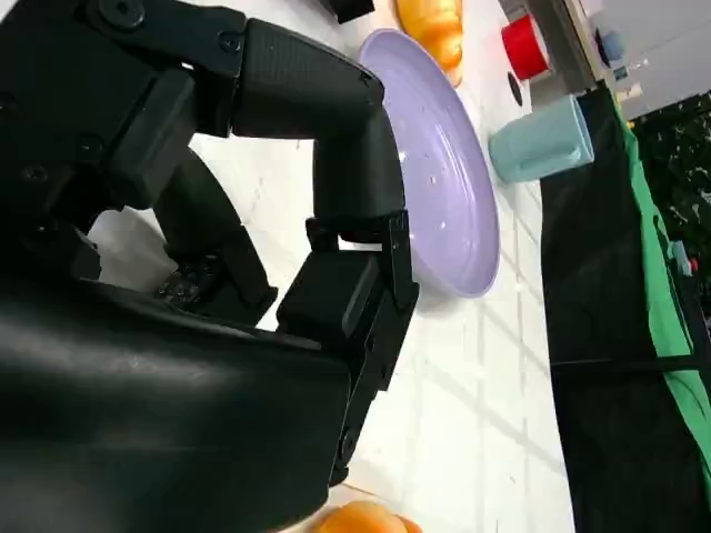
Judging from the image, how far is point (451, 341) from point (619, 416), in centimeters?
58.6 centimeters.
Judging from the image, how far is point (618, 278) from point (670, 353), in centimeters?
15.8 centimeters.
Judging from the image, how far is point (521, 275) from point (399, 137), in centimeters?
24.7 centimeters.
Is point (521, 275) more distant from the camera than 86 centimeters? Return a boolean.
False
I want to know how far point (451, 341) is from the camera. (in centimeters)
32.0 centimeters.
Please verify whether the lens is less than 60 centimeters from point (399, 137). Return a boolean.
True
